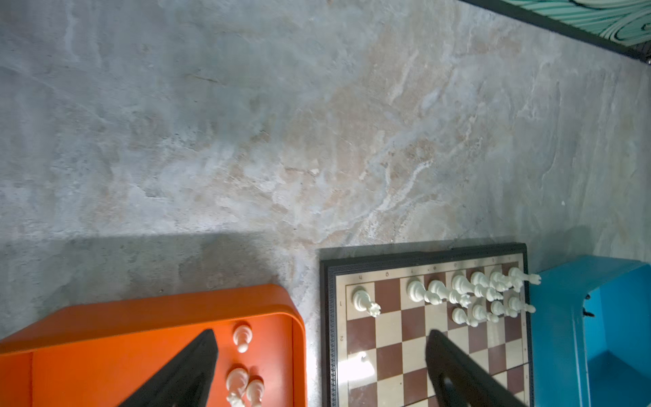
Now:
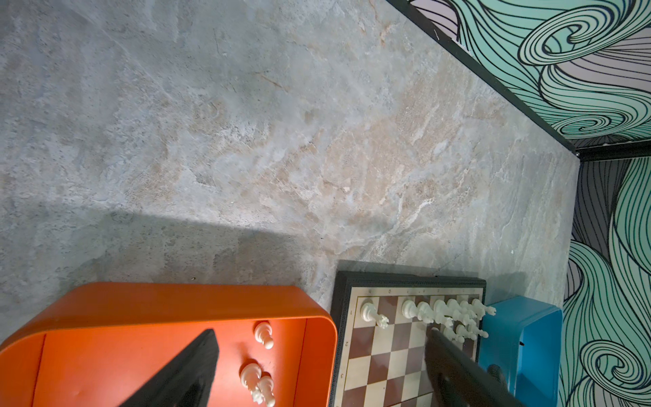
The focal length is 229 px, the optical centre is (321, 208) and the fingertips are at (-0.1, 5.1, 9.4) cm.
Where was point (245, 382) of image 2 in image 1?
[229, 388]
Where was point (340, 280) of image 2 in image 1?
[323, 270]
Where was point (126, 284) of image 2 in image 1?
[97, 304]
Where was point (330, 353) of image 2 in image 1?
[301, 351]
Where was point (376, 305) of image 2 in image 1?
[372, 291]
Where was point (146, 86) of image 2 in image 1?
[80, 117]
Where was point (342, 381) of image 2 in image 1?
[344, 380]
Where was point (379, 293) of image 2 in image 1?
[373, 278]
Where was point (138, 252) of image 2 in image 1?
[103, 273]
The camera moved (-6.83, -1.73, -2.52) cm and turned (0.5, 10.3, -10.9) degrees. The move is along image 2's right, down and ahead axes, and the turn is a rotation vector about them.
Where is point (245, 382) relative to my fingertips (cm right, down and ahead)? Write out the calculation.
Same point in image 1: (229, 388)
Lens distortion: small
With the camera's turn undone = (229, 388) rotated by (-0.5, -10.3, 10.9) degrees = (138, 384)
Disparity in x = 138 − 245 = -107 px
Pixels from centre = 138 − 321 = -183 px
Depth = (focal length × move right − pixels from centre × move ahead) ÷ disparity = (229 × (-6.83) − (-183) × (-2.52)) ÷ (-107) = (-1564.07 − 461.16) ÷ (-107) = -2025.23 ÷ (-107) = 18.9 cm
Right of the camera ≈ -6.2 cm
Down from the camera ≈ 13.3 cm
From the fingertips = (right, down, depth) − fingertips = (-6.2, 13.3, 18.9) − (-0.1, 5.1, 9.4) = (-6.1, 8.2, 9.5) cm
Between the fingers? no
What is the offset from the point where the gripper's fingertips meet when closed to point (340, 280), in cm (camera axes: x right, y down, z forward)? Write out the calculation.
Same point in image 1: (323, 270)
Lens distortion: small
With the camera's turn undone = (323, 270) rotated by (-0.5, -10.3, 10.9) degrees = (269, 269)
Disparity in x = 269 − 340 = -71 px
Pixels from centre = 269 − 321 = -52 px
Depth = (focal length × move right − pixels from centre × move ahead) ÷ disparity = (229 × (-6.83) − (-52) × (-2.52)) ÷ (-71) = (-1564.07 − 131.04) ÷ (-71) = -1695.11 ÷ (-71) = 23.9 cm
Right of the camera ≈ 2.0 cm
Down from the camera ≈ 6.9 cm
From the fingertips = (right, down, depth) − fingertips = (2.0, 6.9, 23.9) − (-0.1, 5.1, 9.4) = (2.1, 1.8, 14.5) cm
Between the fingers? no
